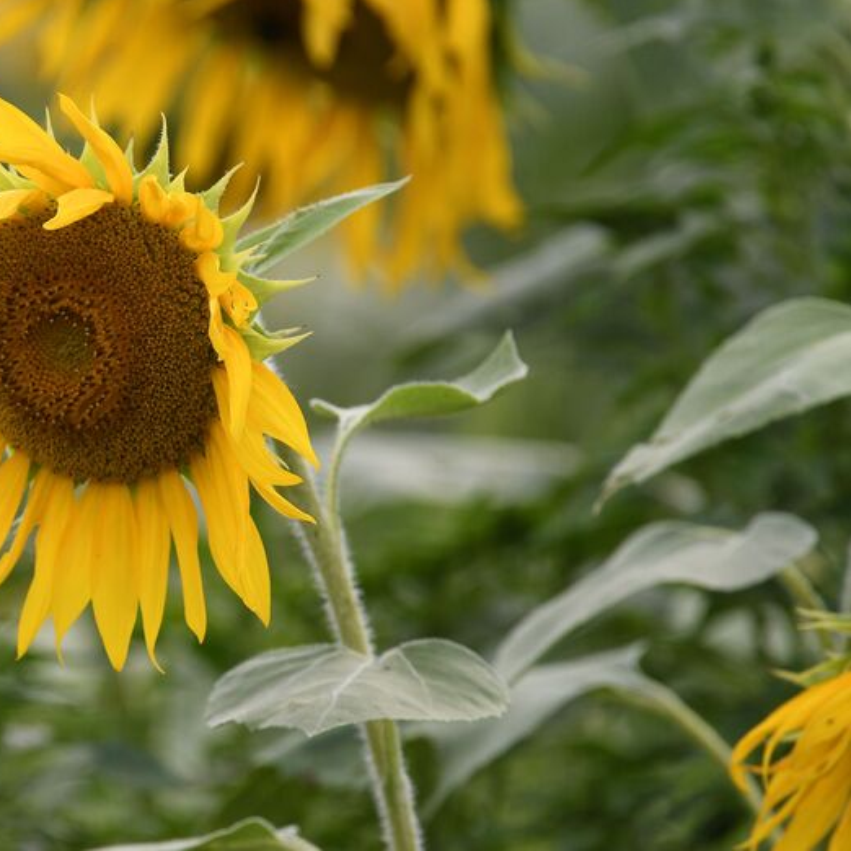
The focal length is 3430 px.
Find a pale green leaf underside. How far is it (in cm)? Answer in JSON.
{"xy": [656, 569], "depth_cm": 99.8}
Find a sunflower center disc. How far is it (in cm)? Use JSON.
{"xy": [90, 344], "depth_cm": 93.4}
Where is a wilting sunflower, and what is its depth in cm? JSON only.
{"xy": [57, 379], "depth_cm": 94.5}
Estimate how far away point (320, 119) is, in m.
1.49
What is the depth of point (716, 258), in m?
1.23
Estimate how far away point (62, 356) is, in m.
0.94
